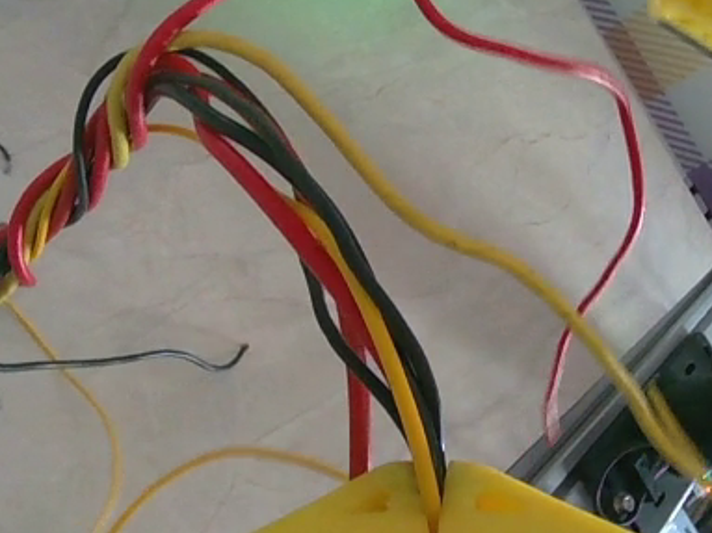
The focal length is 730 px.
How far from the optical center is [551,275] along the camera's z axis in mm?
510

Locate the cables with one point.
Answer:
(136,114)

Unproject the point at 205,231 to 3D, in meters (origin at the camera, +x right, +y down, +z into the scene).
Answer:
(-0.075, -0.018, 0.377)

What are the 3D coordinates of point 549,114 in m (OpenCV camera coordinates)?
(0.158, -0.125, 0.580)

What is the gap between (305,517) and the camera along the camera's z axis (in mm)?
78

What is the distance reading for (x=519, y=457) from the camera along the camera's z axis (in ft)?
1.43

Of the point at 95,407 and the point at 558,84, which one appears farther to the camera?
the point at 558,84

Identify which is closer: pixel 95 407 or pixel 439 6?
pixel 95 407

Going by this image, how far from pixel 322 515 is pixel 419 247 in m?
0.38

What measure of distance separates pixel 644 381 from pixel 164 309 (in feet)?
1.15

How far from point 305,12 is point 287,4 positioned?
13mm

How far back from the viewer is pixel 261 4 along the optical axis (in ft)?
1.48

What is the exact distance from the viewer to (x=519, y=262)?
49.2 centimetres

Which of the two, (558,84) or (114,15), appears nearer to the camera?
(114,15)

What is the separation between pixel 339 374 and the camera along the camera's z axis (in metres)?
0.39

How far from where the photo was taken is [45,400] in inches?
12.28

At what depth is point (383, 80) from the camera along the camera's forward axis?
1.597 ft

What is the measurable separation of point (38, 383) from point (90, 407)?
0.075 ft
